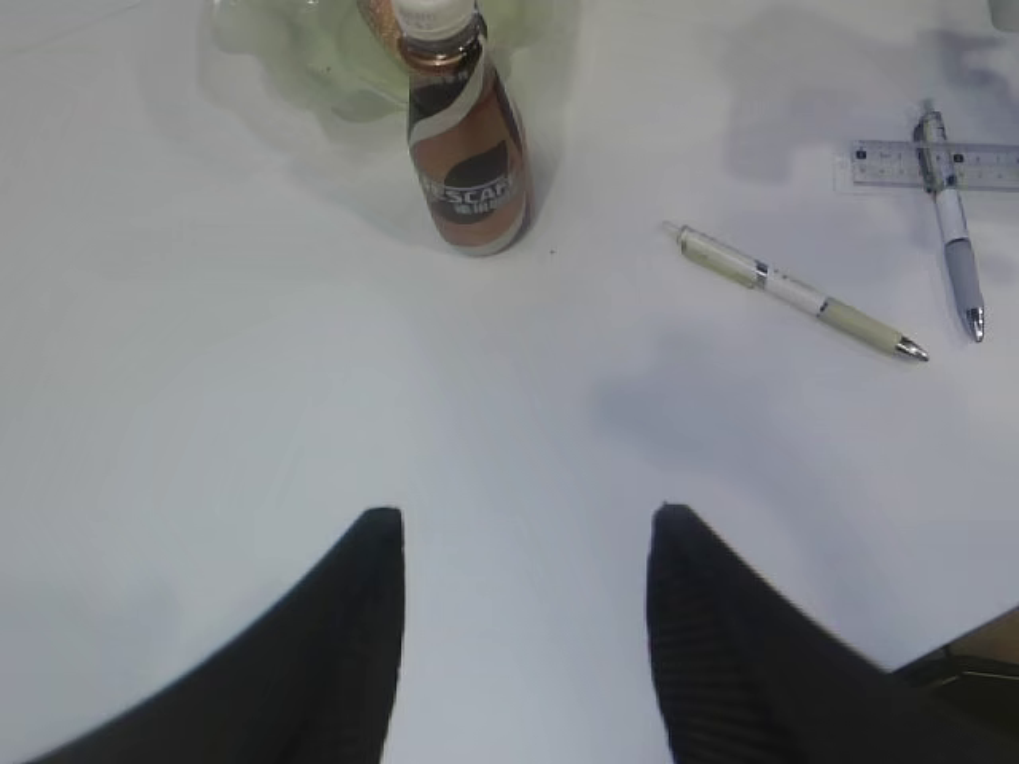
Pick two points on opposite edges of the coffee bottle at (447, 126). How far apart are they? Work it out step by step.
Real size: about 5.1 cm
Edges: (409, 133), (517, 115)
Size in the image = sqrt((517 - 409)^2 + (133 - 115)^2) = 109 px
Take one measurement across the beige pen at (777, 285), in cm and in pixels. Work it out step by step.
Real size: about 13.7 cm
Edges: (675, 237), (928, 358)
Size in the image = sqrt((928 - 675)^2 + (358 - 237)^2) = 280 px
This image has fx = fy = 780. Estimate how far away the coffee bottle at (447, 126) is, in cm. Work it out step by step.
Depth = focal length * real size / size in the image = 780 * 5.1 / 109 = 36.5 cm
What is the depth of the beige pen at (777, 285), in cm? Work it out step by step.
Depth = focal length * real size / size in the image = 780 * 13.7 / 280 = 38.2 cm
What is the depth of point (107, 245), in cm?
47.2
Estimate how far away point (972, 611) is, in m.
0.344
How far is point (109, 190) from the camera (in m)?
0.489
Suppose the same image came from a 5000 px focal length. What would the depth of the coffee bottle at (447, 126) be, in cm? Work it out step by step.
Depth = focal length * real size / size in the image = 5000 * 5.1 / 109 = 233.9 cm
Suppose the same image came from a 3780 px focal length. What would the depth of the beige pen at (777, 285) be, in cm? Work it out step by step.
Depth = focal length * real size / size in the image = 3780 * 13.7 / 280 = 184.9 cm
